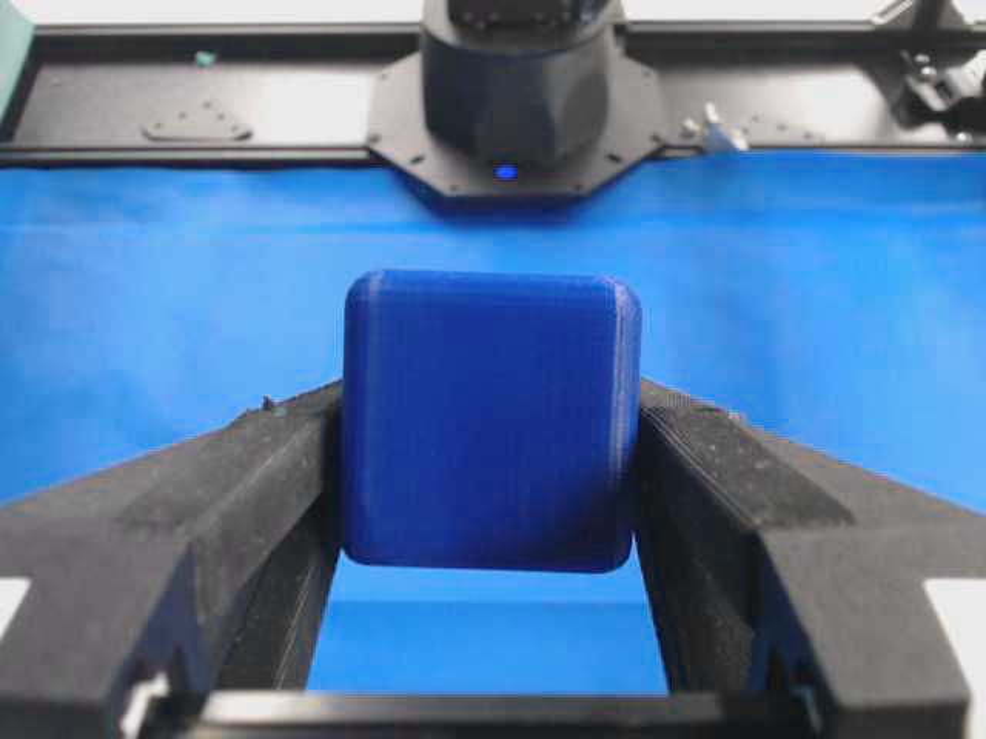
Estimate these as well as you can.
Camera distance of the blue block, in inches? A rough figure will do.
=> 5
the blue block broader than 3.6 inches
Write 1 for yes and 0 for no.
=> 0
